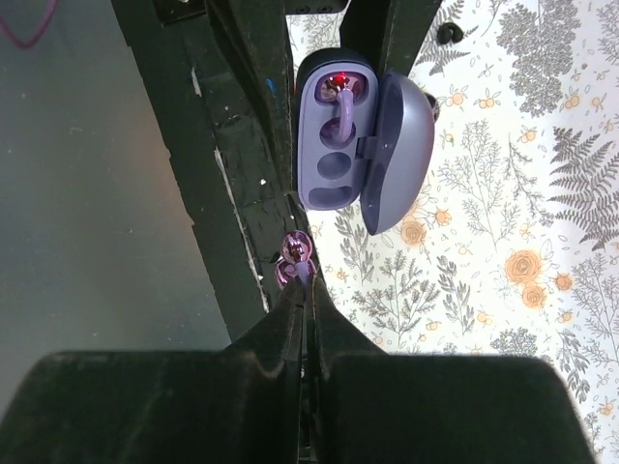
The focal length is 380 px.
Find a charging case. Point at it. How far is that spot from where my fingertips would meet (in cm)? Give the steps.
Where the fingertips would meet: at (306, 285), depth ~ 14.9 cm
Charging case: at (379, 164), depth ~ 13.6 cm
Forward = object depth - fingertip depth = 13.6 - 14.9 = -1.3 cm
Right of the fingertips ~ 2.6 cm
Down from the fingertips ~ -4.5 cm
Total distance = sqrt(forward**2 + right**2 + down**2) = sqrt((-1.3)**2 + 2.6**2 + (-4.5)**2) = 5.4 cm
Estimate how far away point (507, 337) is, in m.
0.470
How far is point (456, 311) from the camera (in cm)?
46.3
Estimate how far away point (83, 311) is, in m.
0.461
